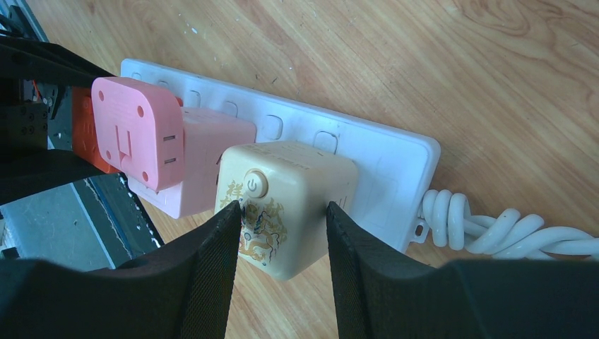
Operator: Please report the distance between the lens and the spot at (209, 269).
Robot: about 9.0 cm
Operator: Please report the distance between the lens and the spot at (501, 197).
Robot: about 16.4 cm
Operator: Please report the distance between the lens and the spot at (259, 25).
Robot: about 23.6 cm
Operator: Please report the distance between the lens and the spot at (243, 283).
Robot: about 29.0 cm
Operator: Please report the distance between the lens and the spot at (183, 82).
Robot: about 25.3 cm
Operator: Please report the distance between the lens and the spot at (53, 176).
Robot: about 21.2 cm
